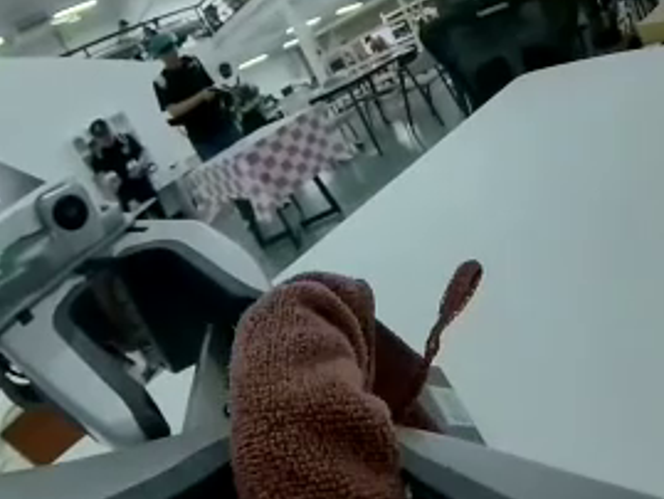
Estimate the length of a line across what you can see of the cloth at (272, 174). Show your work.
Actual size ≈ 38.5 cm
Endpoints: (249, 136), (287, 199)
Size in the image = √((287 - 249)² + (199 - 136)²) = 74 px
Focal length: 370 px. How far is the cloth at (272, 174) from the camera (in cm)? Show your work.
Depth = focal length · actual size / size in the image = 370 · 38.5 / 74 = 192.5 cm
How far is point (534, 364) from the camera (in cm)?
19.7
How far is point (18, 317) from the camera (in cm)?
14.1
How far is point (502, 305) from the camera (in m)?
0.250
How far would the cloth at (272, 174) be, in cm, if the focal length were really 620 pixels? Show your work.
Depth = focal length · actual size / size in the image = 620 · 38.5 / 74 = 322.6 cm
